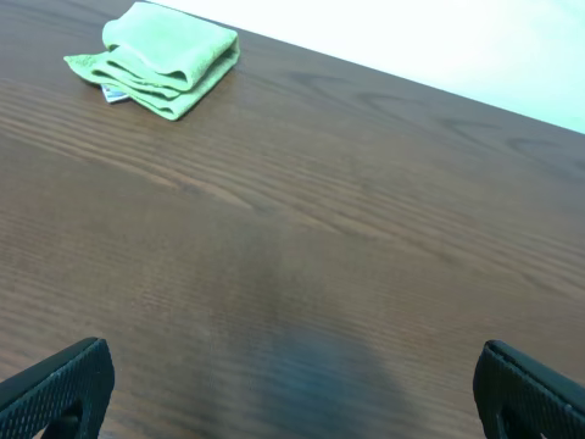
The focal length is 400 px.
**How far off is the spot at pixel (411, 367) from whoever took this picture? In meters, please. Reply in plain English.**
The spot at pixel (411, 367) is at a depth of 0.254m.

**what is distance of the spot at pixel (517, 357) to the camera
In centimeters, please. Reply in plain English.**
The camera sees the spot at pixel (517, 357) at a depth of 8.2cm.

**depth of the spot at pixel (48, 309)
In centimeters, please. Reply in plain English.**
The camera is separated from the spot at pixel (48, 309) by 22.4cm.

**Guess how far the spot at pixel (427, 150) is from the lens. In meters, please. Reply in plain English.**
The spot at pixel (427, 150) is at a depth of 0.449m.

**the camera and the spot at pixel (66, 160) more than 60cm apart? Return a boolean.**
false

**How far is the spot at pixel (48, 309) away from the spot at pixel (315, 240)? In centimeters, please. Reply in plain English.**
The segment joining the spot at pixel (48, 309) and the spot at pixel (315, 240) has a length of 18.3cm.

